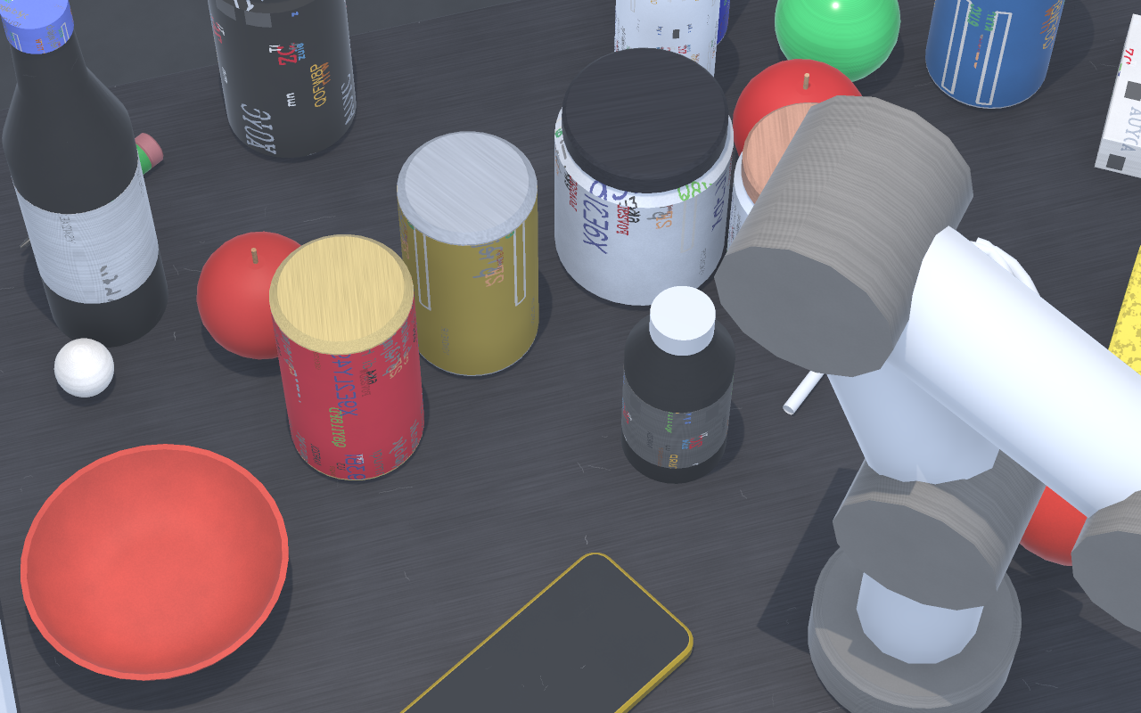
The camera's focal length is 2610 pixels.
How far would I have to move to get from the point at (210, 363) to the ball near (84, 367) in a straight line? They're about 0.2 ft apart.
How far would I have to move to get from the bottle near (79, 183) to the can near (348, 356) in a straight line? They're about 0.5 ft apart.
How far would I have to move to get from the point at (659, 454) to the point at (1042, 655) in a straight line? They're about 0.7 ft apart.
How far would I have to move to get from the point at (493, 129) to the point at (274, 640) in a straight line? They're about 1.0 ft apart.
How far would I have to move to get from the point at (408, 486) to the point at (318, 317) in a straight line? They're about 0.4 ft apart.
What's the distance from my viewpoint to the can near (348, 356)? Roughly 3.9 ft.
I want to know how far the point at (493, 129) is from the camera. It's about 4.6 ft away.
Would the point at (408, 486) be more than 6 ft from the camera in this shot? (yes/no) No.
